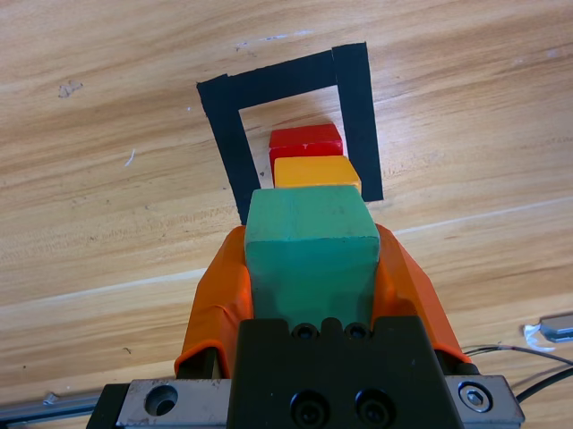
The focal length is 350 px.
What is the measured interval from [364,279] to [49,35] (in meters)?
0.22

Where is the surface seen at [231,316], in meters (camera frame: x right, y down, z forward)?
(-0.015, 0.028, 0.099)

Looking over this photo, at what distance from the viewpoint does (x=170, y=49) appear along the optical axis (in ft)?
0.67

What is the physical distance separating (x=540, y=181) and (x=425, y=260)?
3.72 inches

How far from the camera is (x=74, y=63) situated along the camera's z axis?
8.13 inches

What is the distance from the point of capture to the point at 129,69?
20.8 cm

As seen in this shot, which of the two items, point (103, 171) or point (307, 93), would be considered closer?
point (307, 93)

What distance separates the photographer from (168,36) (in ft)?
0.66

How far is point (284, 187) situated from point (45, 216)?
20.3 centimetres

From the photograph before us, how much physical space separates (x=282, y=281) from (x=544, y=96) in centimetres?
21.1

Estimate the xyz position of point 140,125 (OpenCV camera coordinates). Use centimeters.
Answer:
(-9.3, -5.9, 22.3)

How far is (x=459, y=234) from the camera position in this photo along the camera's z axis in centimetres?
26.0

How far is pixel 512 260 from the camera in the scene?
271 millimetres

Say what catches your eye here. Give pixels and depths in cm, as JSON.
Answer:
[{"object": "red cube", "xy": [304, 139], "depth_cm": 19.5}, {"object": "yellow cube", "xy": [315, 171], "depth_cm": 16.2}, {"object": "black tape square", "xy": [354, 107], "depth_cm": 21.8}, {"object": "teal-green cube", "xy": [311, 246], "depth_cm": 11.1}]

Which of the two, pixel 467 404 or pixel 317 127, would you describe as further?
pixel 317 127

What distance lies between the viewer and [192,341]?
0.291 feet

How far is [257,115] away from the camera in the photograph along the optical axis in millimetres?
220
